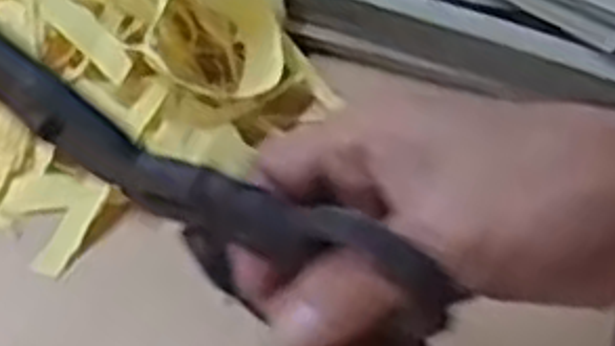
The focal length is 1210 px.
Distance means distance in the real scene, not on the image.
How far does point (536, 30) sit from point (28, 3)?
0.20 meters

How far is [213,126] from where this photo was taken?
45.2 cm

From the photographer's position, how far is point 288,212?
1.011 ft

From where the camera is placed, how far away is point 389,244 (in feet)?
0.94

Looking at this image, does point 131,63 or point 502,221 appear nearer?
point 502,221

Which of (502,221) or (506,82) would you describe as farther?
(506,82)

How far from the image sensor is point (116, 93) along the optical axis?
17.88 inches

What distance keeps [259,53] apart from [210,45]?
0.067 feet

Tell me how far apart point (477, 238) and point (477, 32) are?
21.7 cm

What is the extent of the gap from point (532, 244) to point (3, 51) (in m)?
0.15

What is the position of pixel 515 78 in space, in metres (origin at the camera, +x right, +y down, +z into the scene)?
(0.083, -0.038, 0.490)

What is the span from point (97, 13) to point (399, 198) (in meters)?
0.19

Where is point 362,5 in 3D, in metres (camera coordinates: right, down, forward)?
(0.022, -0.069, 0.497)

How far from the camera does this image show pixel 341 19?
0.50m

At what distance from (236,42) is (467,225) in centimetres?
22.5

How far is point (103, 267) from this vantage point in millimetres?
407

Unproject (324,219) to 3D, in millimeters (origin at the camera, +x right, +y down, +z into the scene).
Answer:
(4, 11, 290)

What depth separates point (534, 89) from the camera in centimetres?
49.1

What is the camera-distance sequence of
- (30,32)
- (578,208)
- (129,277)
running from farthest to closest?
(30,32) → (129,277) → (578,208)

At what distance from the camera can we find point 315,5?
0.50 meters

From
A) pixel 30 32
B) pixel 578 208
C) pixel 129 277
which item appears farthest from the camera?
pixel 30 32

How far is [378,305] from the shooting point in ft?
0.98

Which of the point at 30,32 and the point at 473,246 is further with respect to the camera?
the point at 30,32
